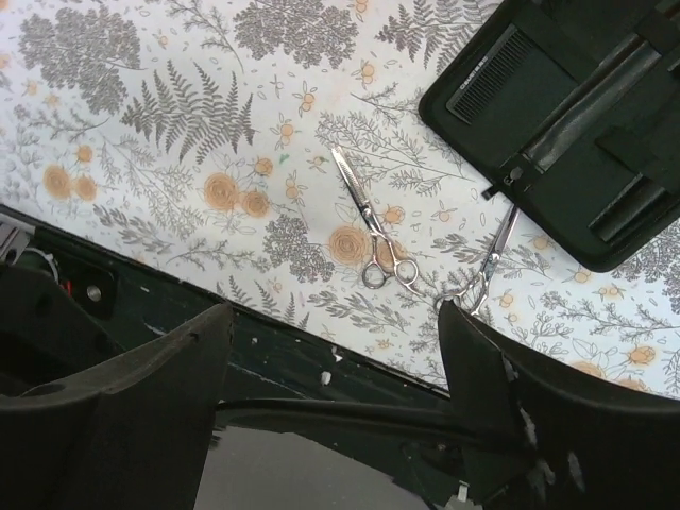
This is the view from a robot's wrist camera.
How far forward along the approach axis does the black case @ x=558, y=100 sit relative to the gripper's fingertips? 236 millimeters.
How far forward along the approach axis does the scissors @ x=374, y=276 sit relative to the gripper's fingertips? 177 millimeters.
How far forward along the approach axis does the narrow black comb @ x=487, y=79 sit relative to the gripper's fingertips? 255 millimeters.
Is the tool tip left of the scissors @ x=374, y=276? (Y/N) Y.
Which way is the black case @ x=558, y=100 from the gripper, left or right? Right.
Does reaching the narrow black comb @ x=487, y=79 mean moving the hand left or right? Right.
